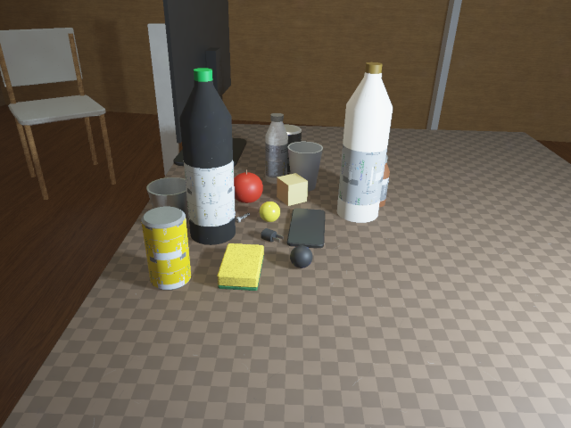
(1) How much distance separates the camera from the sponge seen at column 241, row 267? Use cm.
Solution: 72.9 cm
(2) Can you estimate how far the bottle seen at column 276, row 149 is from the surface at column 273, row 179? Use cm.
Solution: 7.9 cm
(3) Measure the surface at column 398, row 143 to the surface at column 213, row 209, straight line. Use cm.
Solution: 77.7 cm
